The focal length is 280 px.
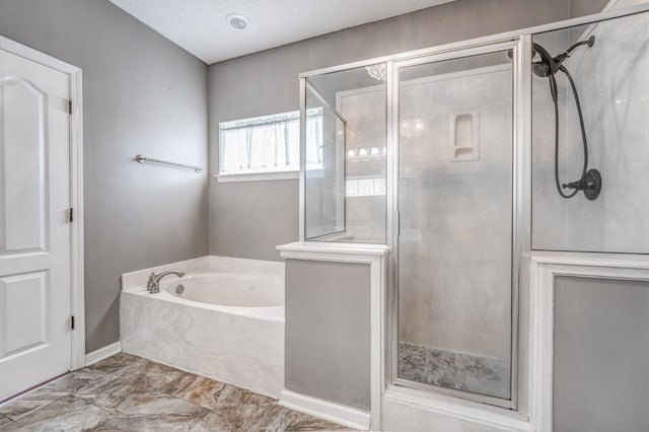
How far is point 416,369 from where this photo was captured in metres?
1.57

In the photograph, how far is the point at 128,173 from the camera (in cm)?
223

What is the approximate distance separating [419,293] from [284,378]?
104cm

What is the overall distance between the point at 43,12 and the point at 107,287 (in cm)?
184

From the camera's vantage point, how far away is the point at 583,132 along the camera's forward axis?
1.43m

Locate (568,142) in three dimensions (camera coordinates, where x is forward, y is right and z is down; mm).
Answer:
(1441, 1256, -379)

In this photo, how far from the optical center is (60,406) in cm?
155

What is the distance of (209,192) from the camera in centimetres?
301

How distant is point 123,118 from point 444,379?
2.86 metres

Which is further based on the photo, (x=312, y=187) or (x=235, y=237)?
(x=235, y=237)

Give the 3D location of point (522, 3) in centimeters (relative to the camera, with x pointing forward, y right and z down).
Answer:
(194, 137, -147)

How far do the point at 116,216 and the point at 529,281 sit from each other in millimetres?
2691

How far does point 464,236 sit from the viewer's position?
6.52ft

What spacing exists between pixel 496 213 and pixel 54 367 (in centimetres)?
299

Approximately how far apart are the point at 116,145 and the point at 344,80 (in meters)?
1.79

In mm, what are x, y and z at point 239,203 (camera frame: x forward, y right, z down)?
(2861, -866, -130)

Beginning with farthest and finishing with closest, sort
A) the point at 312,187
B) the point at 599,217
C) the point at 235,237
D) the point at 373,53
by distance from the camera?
the point at 235,237, the point at 373,53, the point at 312,187, the point at 599,217

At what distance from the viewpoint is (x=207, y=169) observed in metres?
3.00

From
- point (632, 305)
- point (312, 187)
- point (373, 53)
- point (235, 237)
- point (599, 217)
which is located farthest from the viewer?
point (235, 237)

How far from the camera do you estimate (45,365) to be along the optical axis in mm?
1758

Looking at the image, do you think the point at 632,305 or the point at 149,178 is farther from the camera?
the point at 149,178

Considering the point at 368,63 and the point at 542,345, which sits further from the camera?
the point at 368,63

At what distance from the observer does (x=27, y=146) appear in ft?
5.50
